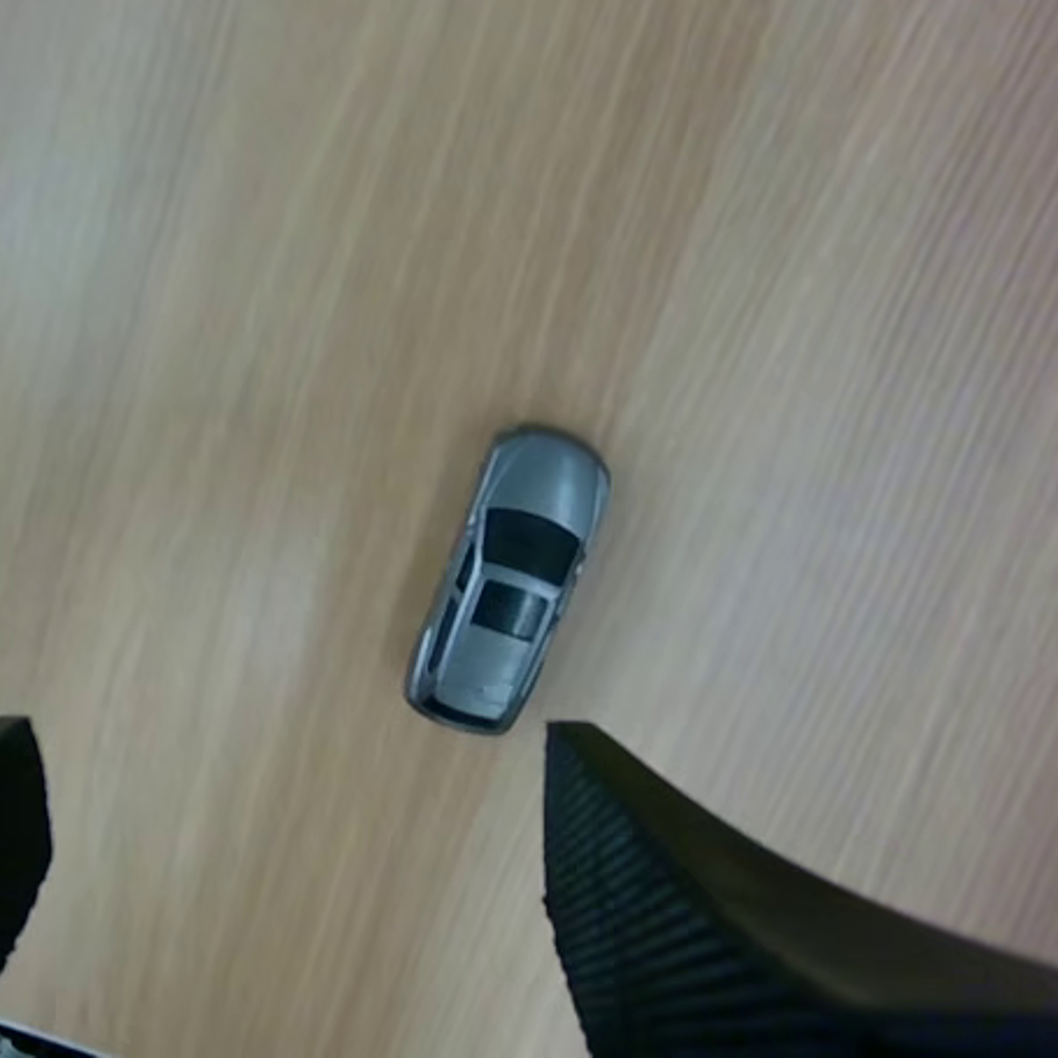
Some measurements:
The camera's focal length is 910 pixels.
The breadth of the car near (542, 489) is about 24 mm.
